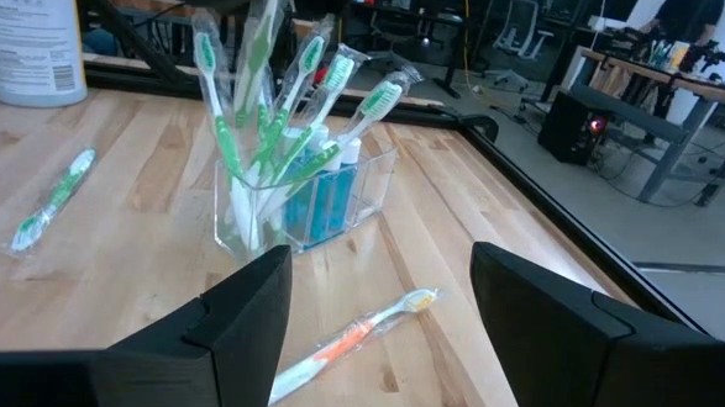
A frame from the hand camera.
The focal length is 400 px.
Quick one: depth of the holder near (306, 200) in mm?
330
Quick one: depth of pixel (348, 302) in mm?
324
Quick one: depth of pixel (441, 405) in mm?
262
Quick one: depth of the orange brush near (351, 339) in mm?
285
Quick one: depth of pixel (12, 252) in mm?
293
